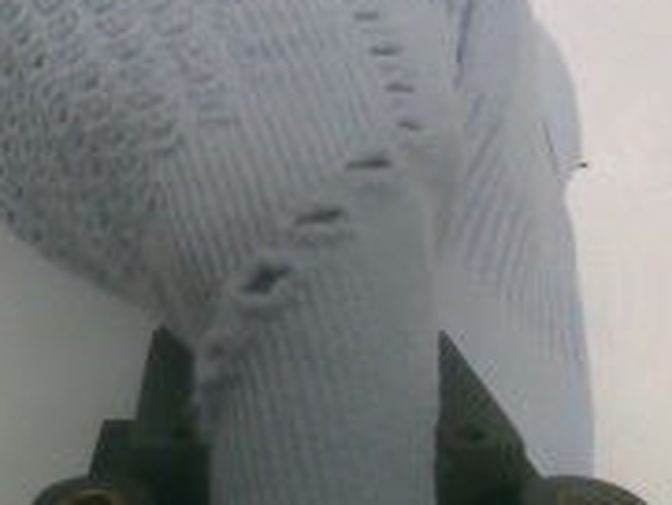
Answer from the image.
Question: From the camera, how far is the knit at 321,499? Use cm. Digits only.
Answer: 7.4

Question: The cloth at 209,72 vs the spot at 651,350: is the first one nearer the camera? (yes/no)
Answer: yes

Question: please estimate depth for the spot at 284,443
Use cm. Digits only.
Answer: 7.5

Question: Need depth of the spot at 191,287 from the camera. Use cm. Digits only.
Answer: 8.1

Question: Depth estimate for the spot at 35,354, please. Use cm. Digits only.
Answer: 17.1

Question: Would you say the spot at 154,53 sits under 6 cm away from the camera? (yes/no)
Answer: no

